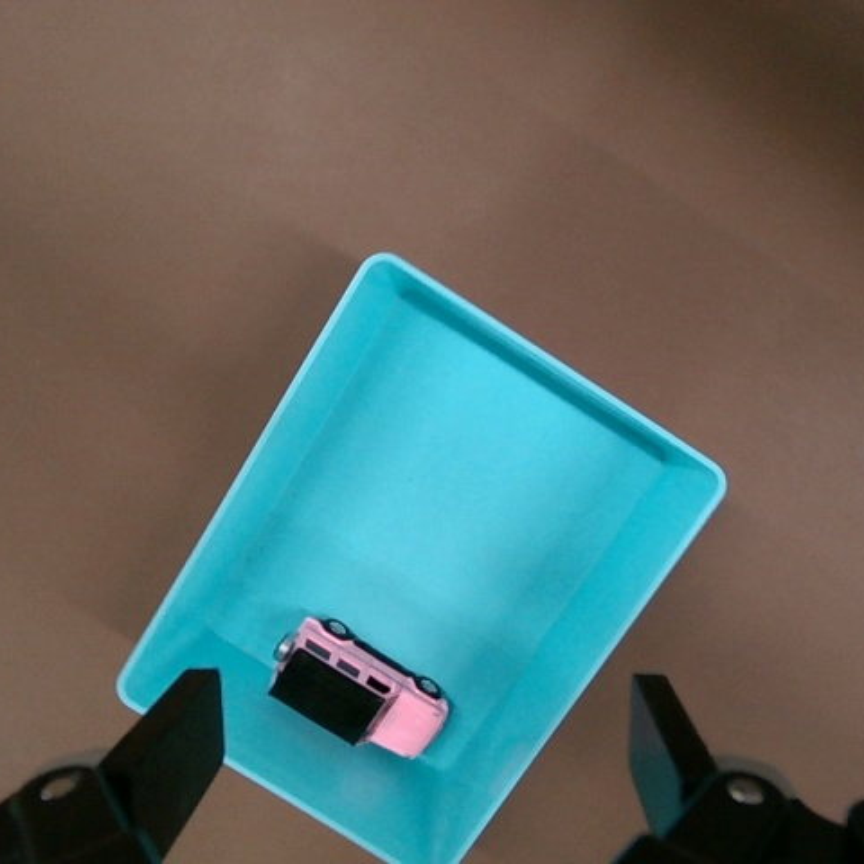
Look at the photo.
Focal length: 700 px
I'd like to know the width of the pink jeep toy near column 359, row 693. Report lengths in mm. Close to 60 mm.
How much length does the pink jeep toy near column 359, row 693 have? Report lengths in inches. Looks like 5.0 in.
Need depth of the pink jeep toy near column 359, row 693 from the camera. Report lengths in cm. Roughly 46.8 cm.
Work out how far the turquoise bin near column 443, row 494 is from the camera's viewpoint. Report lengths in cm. Its depth is about 48.8 cm.
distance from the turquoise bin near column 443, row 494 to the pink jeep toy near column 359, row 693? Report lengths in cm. Straight line: 14.6 cm.
